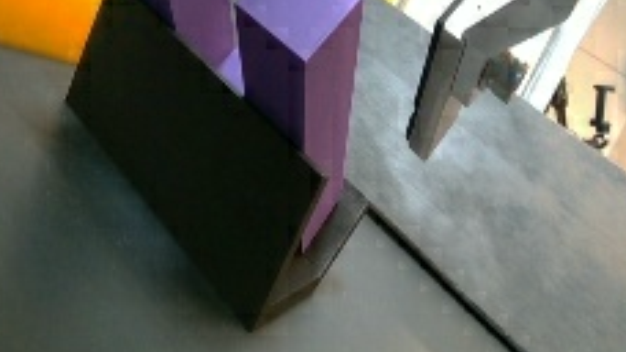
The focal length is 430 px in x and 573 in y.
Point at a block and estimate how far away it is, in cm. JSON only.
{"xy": [300, 26], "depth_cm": 13.1}
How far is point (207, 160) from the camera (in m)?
0.161
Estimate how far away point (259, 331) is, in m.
0.152
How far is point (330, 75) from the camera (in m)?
0.143
